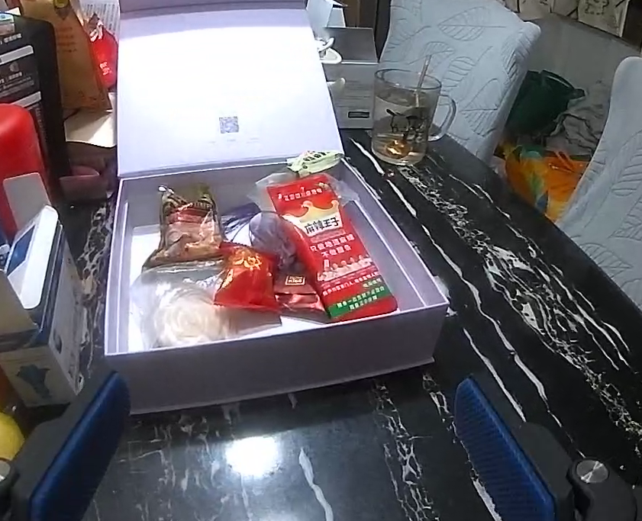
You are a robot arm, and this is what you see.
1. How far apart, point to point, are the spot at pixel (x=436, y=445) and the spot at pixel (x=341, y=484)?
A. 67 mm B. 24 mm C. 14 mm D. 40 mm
A
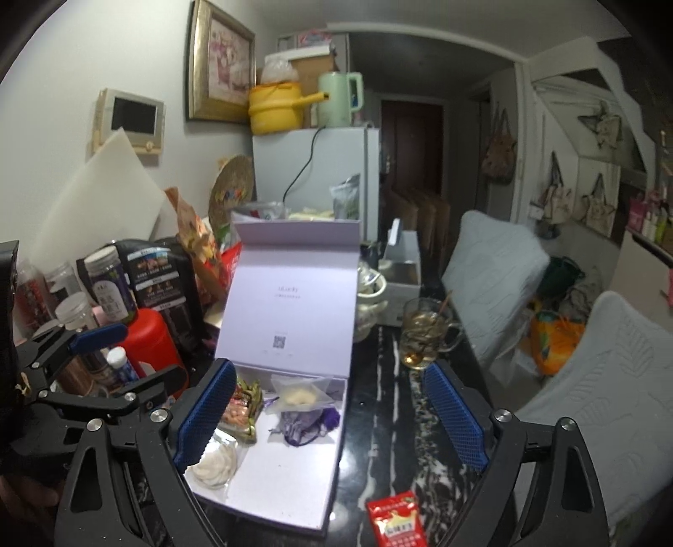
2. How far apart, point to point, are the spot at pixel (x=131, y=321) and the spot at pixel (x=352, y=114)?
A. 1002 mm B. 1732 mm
A
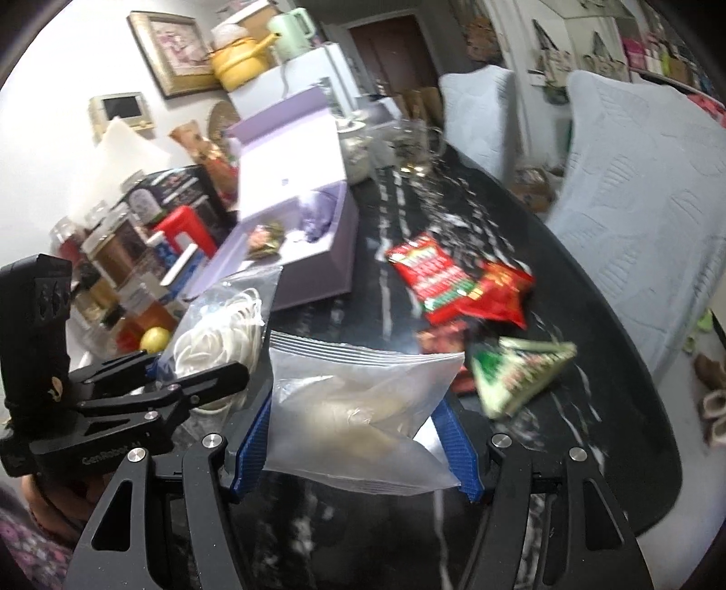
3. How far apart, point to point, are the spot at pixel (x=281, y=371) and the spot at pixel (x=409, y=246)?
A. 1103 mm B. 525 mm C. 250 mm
C
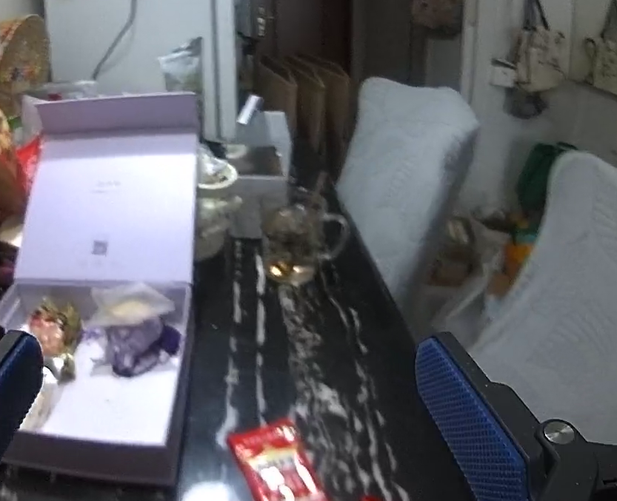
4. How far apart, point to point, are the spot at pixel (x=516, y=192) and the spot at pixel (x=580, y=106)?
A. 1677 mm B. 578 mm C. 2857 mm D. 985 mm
B
